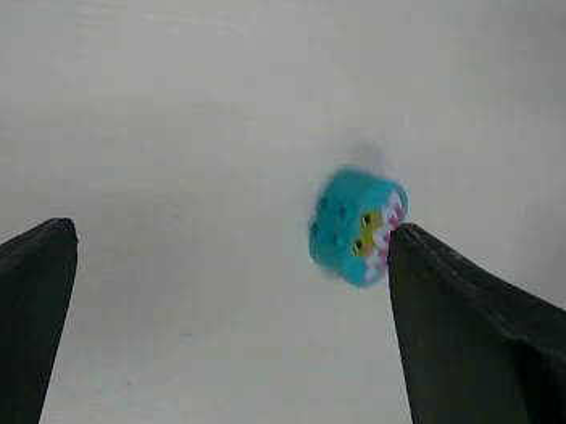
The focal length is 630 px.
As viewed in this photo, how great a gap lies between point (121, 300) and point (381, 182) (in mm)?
151

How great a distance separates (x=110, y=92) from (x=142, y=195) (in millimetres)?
53

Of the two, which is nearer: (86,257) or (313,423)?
(86,257)

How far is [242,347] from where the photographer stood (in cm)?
36.7

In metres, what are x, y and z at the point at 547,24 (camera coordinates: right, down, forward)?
(0.185, -0.131, 0.440)

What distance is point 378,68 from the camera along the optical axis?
1.190ft

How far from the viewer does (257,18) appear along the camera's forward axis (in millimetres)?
308

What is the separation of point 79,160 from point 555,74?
35.1 centimetres

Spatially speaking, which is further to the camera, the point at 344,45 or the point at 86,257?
the point at 344,45

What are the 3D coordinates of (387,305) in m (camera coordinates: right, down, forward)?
(0.069, 0.061, 0.428)

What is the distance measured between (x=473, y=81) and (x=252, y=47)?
0.565ft

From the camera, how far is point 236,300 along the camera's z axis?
1.159ft

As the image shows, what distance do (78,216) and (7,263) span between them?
18.2cm

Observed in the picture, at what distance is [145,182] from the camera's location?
0.988ft

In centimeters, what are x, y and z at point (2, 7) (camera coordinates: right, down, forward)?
(-11.3, -8.2, 24.1)

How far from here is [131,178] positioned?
29.6 centimetres

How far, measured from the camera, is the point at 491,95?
0.428 meters

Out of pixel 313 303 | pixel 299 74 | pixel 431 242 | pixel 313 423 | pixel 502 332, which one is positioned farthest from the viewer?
pixel 313 423

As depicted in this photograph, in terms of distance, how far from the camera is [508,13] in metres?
0.414

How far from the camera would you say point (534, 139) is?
0.469 meters

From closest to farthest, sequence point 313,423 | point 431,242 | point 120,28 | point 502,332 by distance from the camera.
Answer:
point 502,332
point 431,242
point 120,28
point 313,423

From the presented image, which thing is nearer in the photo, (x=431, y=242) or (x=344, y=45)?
(x=431, y=242)

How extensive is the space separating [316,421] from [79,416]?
16.4 cm
